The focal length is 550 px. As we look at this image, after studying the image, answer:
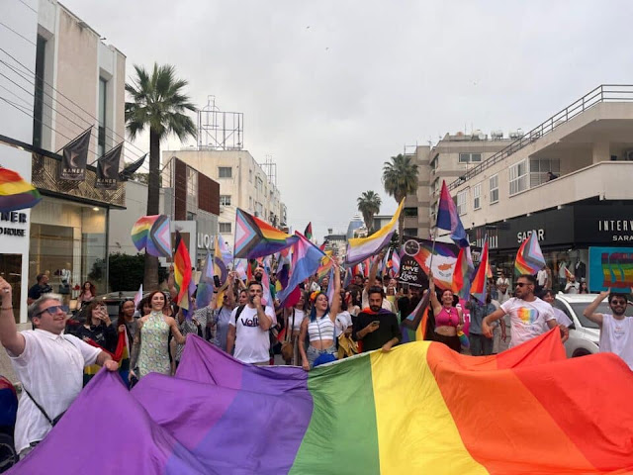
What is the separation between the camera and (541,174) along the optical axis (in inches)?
1204

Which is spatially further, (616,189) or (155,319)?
(616,189)

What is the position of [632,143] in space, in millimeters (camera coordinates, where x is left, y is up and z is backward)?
(-15409, 4557, -26672)

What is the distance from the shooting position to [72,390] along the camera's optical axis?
372cm

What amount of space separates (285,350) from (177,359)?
1.63m

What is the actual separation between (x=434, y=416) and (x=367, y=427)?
63 centimetres

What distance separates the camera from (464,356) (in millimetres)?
5742

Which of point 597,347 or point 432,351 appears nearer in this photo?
point 432,351

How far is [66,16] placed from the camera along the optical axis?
22578 mm

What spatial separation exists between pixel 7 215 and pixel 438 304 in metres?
15.4

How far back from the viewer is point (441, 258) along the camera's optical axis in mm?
10352

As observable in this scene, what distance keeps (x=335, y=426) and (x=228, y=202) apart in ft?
199

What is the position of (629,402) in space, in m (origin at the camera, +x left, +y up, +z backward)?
(-2.67, -1.41, -4.67)

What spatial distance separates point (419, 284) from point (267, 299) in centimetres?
367

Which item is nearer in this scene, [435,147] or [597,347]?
[597,347]

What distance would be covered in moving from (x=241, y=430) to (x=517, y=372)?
2.55m

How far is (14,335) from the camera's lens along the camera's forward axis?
3.31 m

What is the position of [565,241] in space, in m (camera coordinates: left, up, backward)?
(-11.14, -0.20, -24.50)

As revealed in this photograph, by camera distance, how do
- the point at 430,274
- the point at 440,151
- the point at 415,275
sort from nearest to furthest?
the point at 430,274, the point at 415,275, the point at 440,151

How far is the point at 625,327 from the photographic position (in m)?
5.90

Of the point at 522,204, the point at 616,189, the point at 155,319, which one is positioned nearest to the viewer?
the point at 155,319

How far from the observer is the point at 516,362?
5531 millimetres

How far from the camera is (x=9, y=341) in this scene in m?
3.31
